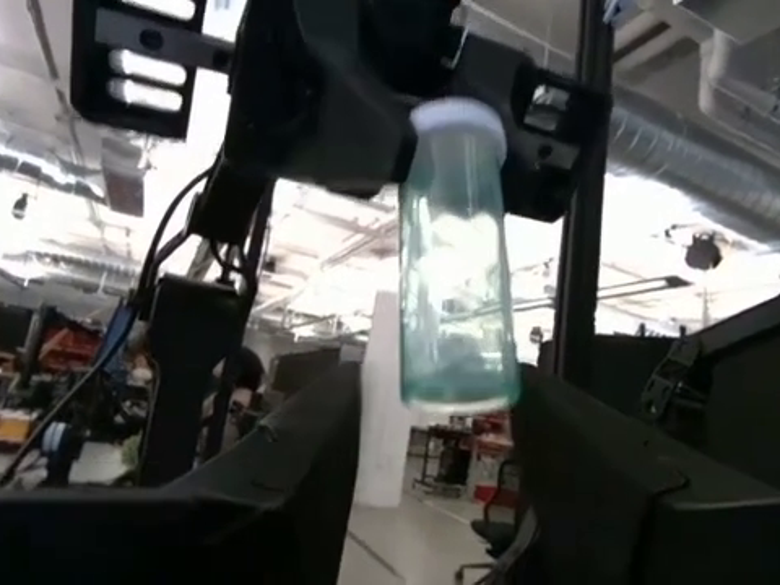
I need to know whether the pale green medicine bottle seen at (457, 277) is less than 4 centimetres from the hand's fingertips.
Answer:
Yes.
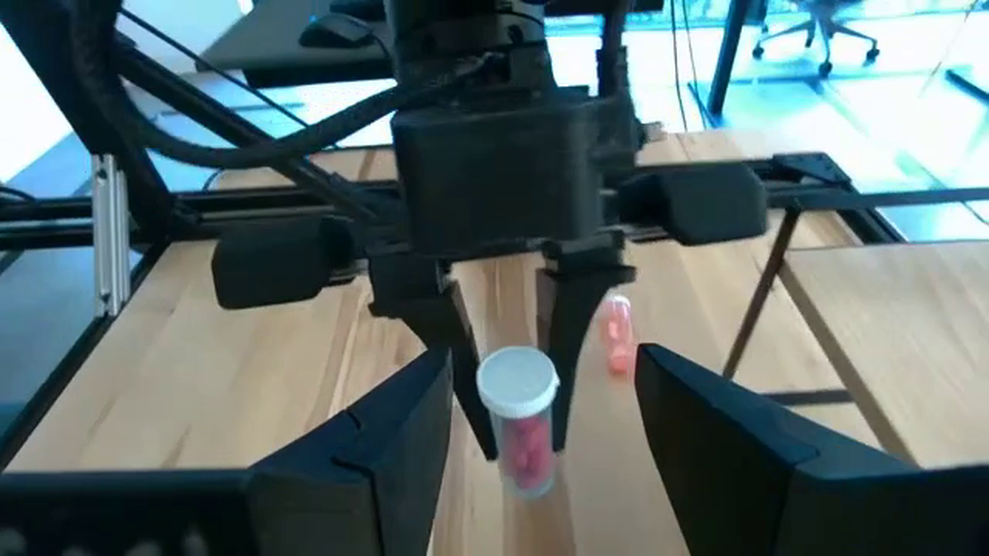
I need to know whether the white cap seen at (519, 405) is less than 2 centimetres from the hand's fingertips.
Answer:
No.
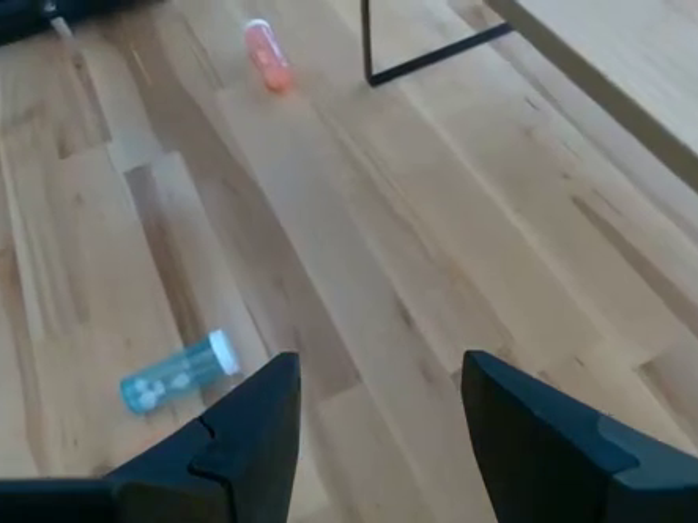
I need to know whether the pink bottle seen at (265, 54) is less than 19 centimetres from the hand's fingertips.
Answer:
No.
